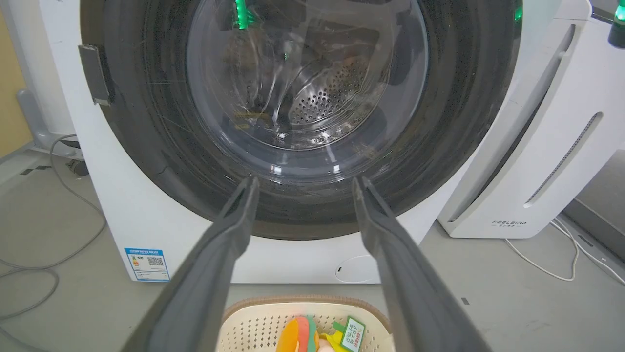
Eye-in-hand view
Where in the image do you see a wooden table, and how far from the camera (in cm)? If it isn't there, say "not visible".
not visible
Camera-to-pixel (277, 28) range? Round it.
about 30 centimeters
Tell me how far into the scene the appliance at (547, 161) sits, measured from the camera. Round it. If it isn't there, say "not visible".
about 63 centimeters
